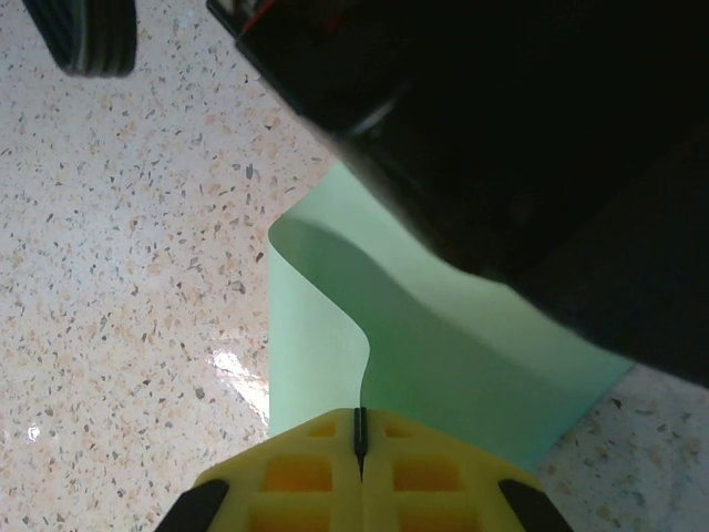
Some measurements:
As seen in the photo, which lies farther from the camera: the green paper sheet near (443, 345) or pixel (431, 476)?
=> The green paper sheet near (443, 345).
When you look at this photo, can you tell me which of the two, pixel (116, 349) or pixel (639, 409), is positioned farther away from the camera that took it?
=> Pixel (116, 349).
Depth of pixel (455, 460) from the viewer (mm)?
=> 68mm.
Please determine how far apart the green paper sheet near (443, 345) and pixel (639, 409) are. Answer in mm.
=> 47mm.
